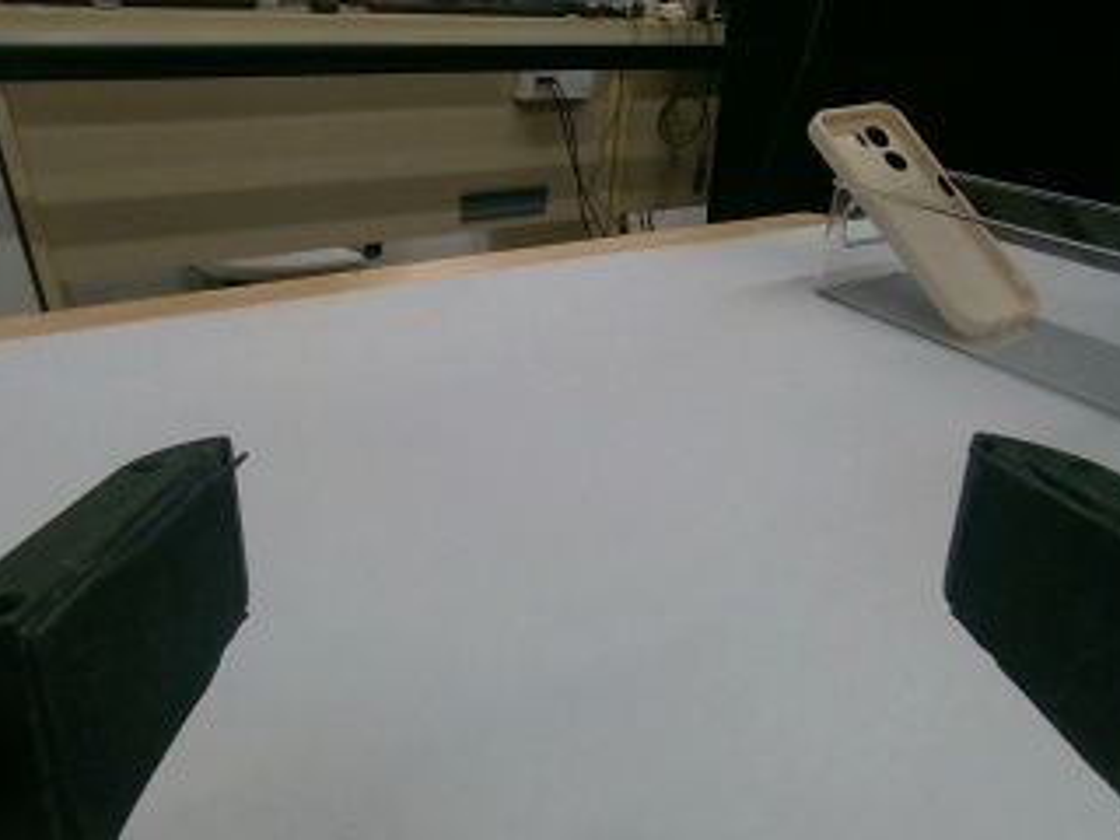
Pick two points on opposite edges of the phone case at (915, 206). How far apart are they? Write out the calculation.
Actual span ≈ 17.2 cm
Edge pixels: (841, 108), (1006, 325)
Apparent span = sqrt((1006 - 841)^2 + (325 - 108)^2) = 273 px
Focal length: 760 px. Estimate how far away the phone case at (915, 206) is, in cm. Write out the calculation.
Distance from the camera = focal length * actual span / apparent span = 760 * 17.2 / 273 = 47.9 cm
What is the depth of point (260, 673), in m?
0.210
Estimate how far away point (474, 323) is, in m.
0.438
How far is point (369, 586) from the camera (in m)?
0.242
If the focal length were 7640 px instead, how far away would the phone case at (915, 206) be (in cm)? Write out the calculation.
Distance from the camera = focal length * actual span / apparent span = 7640 * 17.2 / 273 = 481.3 cm
